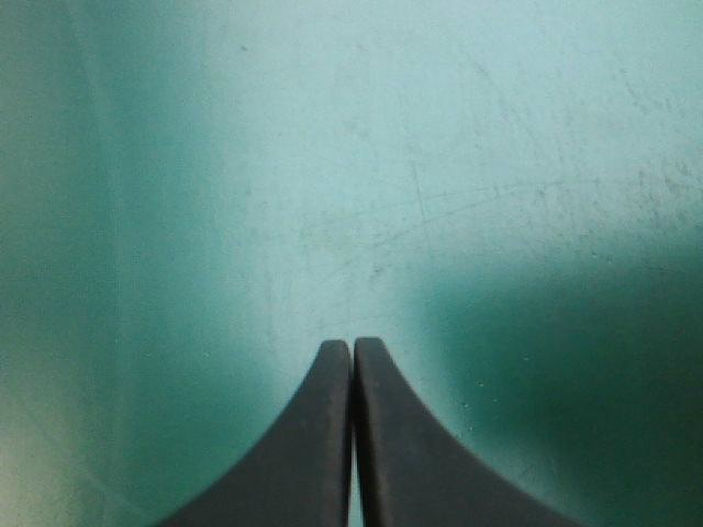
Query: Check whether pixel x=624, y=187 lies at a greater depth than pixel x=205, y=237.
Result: yes
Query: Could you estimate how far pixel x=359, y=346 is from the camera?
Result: roughly 113 mm
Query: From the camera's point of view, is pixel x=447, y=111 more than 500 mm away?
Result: no
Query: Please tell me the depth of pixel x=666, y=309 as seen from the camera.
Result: roughly 320 mm
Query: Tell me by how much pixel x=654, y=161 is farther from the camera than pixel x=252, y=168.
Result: roughly 60 mm
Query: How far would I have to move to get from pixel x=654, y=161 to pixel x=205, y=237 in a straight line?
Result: roughly 277 mm
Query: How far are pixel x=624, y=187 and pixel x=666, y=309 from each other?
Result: roughly 76 mm
